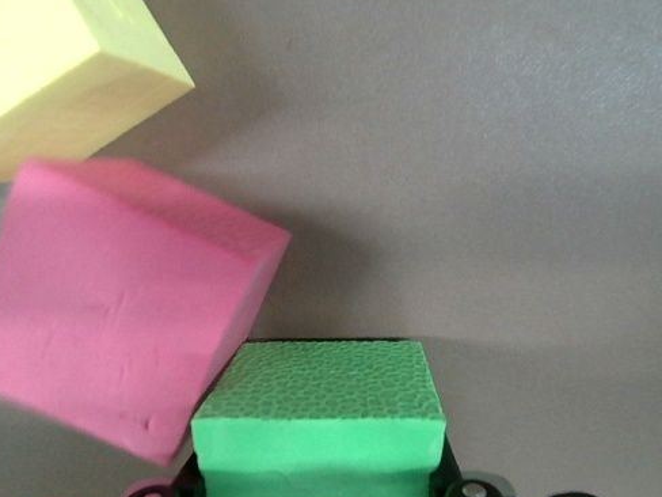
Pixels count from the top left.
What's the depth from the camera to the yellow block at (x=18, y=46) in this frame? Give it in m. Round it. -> That's 0.12 metres.
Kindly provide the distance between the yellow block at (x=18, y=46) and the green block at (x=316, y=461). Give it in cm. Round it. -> roughly 11 centimetres
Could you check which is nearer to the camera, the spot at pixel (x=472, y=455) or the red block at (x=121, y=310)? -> It's the red block at (x=121, y=310).
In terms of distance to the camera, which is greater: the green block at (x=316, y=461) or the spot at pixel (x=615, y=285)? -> The spot at pixel (x=615, y=285), it's more distant.
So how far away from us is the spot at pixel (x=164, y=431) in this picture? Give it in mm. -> The depth is 131 millimetres.
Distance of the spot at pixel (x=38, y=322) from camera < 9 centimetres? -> no
